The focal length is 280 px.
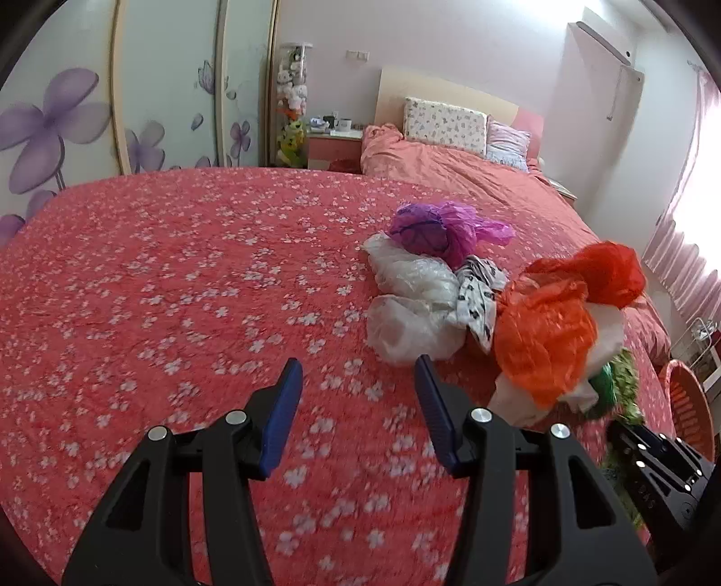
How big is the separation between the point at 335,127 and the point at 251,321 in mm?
2130

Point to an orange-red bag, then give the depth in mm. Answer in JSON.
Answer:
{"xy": [554, 325], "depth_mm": 132}

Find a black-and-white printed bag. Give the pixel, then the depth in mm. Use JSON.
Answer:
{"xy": [478, 293], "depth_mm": 178}

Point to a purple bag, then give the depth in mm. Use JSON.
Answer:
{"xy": [433, 230], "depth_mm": 219}

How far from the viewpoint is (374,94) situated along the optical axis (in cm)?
179.9

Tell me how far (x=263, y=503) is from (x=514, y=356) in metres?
0.156

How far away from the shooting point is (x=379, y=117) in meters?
1.843

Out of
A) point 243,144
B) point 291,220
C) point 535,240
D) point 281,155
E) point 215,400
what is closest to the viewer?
point 215,400

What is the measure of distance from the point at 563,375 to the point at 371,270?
0.176m

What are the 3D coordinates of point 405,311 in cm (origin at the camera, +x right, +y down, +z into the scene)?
(3.1, 1.1, 18.0)

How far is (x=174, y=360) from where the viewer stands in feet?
0.495

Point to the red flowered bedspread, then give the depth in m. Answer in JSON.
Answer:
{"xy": [158, 280], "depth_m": 0.198}

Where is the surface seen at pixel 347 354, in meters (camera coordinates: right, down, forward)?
(-0.007, 0.039, 0.178)

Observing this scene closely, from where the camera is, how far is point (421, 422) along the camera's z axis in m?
0.150

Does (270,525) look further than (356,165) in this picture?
No

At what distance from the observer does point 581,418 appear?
0.498 ft

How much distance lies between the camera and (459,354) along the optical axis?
7.41 inches

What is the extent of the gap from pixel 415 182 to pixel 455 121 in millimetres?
1083

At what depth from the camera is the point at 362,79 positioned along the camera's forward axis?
1.708m

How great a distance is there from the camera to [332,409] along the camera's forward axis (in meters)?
0.149

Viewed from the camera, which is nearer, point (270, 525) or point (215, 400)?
point (270, 525)
